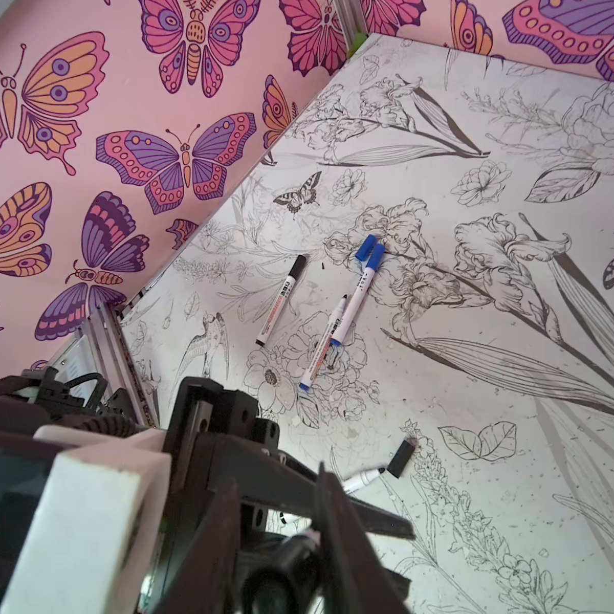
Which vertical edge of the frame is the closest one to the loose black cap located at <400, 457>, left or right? Right
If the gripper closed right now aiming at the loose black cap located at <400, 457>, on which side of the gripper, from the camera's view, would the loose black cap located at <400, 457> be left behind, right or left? Right
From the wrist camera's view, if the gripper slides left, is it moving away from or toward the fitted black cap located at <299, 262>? Away from
